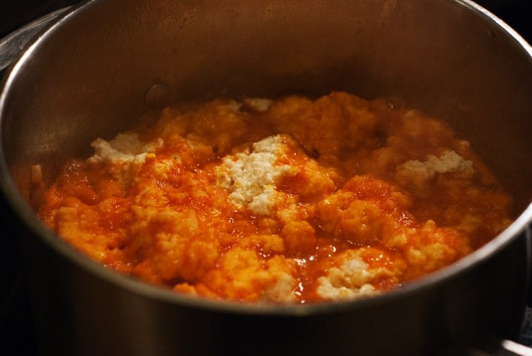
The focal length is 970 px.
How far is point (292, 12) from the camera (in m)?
0.44
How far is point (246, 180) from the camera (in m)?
0.40
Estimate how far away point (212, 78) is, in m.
0.45
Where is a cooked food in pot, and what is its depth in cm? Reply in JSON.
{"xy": [280, 200], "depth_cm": 39.3}
